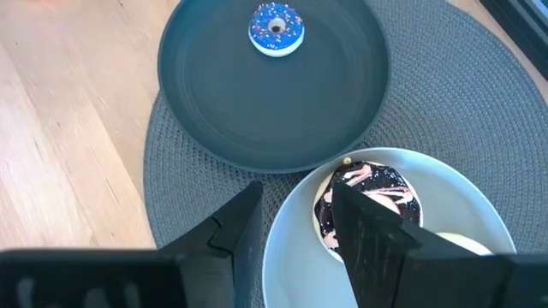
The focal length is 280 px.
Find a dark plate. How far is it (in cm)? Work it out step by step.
Pixel: (198, 121)
Endpoints: (160, 86), (388, 86)
Size in pixels = 388 − 160 = 228 px
Real size ≈ 19.1 cm
Distance from the camera = focal length × real size ÷ size in pixels = 280 × 19.1 ÷ 228 = 23.5 cm
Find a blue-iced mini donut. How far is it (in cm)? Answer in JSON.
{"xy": [276, 28], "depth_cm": 24.7}
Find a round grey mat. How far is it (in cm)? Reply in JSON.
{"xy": [428, 112], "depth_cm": 25.7}
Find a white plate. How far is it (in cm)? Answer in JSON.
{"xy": [479, 197], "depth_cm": 21.9}
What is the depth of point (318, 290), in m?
0.221
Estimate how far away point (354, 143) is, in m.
0.220
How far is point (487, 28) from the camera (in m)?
0.276
